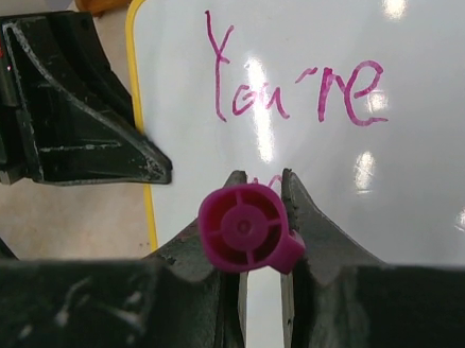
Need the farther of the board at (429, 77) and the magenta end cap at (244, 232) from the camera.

The board.

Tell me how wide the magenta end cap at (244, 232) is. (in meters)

Just about 0.017 m.

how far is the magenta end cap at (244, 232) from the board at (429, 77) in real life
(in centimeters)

12.2 cm

